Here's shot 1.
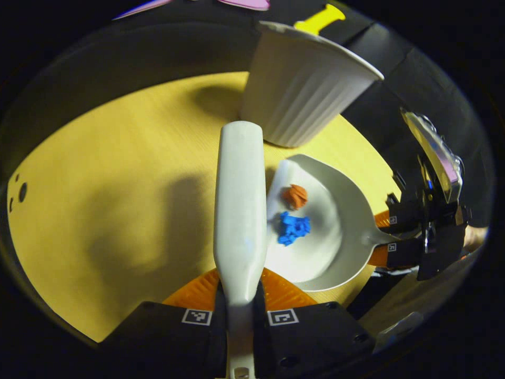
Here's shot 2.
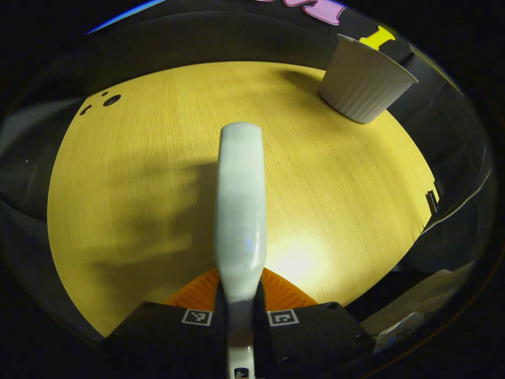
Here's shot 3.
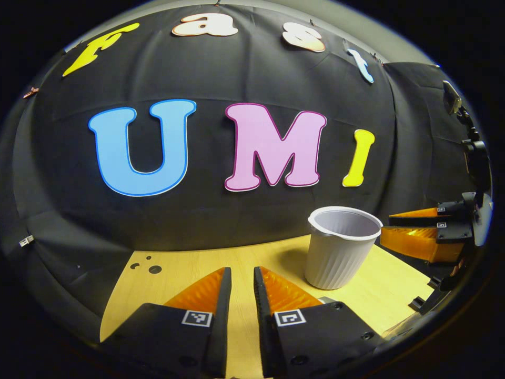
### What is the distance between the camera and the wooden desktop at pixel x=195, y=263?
around 0.583 m

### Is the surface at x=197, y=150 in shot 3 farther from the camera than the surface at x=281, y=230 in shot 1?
yep

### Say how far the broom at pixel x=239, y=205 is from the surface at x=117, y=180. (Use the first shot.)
around 0.201 m

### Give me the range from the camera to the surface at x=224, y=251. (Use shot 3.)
around 0.683 m

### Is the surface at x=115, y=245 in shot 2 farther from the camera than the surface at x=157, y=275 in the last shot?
nope

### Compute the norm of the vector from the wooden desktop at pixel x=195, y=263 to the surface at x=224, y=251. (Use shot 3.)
around 0.145 m

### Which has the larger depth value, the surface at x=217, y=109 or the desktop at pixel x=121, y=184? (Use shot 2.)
the surface at x=217, y=109

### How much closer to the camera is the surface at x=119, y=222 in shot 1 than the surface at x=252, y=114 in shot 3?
0.284 m

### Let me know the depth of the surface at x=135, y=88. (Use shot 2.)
around 0.261 m

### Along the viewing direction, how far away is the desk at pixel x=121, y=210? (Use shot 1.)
around 0.173 m

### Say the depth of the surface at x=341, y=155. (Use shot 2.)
around 0.270 m

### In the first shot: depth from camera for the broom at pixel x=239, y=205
around 0.101 m

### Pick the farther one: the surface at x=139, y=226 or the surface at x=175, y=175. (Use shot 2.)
the surface at x=175, y=175

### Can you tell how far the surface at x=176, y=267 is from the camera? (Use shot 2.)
around 0.161 m

